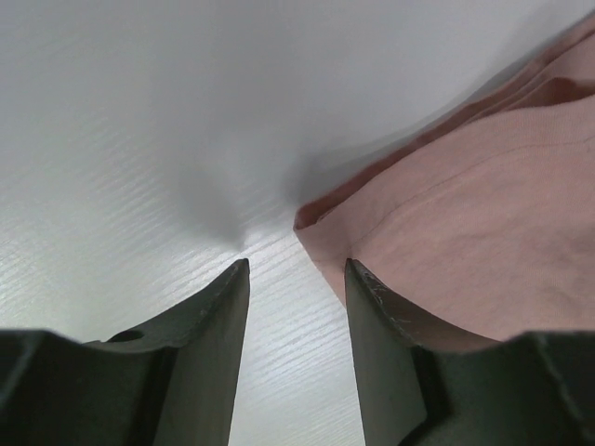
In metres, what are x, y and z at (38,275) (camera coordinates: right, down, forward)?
(-0.106, 0.021, 0.147)

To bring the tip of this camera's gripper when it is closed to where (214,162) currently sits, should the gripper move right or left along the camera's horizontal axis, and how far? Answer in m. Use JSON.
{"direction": "left", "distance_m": 0.031}

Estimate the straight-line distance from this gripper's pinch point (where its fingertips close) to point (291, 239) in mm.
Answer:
16

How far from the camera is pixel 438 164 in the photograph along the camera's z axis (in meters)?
0.154

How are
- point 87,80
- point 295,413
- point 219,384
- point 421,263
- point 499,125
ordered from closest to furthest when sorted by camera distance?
point 219,384 < point 87,80 < point 499,125 < point 421,263 < point 295,413

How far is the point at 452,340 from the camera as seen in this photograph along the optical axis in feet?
0.229

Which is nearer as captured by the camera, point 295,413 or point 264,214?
point 264,214

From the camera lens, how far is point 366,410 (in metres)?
0.105

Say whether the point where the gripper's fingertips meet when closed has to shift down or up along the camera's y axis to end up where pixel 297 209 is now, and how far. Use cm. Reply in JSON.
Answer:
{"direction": "up", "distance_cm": 2.4}

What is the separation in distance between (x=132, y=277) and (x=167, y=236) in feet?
0.081

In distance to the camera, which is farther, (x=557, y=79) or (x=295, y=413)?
(x=295, y=413)

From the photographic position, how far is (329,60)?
0.438 ft

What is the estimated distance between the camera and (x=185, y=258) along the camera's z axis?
0.509 feet

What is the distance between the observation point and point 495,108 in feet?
0.497

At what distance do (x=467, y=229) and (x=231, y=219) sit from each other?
111 millimetres

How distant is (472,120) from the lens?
15.2 cm

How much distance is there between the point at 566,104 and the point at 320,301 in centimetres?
13.7

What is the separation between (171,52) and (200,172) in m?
0.043

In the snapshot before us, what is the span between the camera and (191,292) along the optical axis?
16.2 centimetres

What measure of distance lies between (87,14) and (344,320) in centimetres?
16.4

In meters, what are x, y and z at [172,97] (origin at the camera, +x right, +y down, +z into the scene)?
(-0.045, -0.045, 0.129)

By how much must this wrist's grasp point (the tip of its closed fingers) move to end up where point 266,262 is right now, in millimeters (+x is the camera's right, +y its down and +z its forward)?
(-13, -1, 14)

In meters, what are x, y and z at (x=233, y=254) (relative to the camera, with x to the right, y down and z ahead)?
(-0.028, 0.013, 0.158)

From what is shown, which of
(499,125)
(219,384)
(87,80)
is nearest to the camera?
(219,384)

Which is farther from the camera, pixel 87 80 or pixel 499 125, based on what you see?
pixel 499 125

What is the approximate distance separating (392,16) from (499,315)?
0.546ft

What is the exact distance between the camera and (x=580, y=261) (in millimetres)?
198
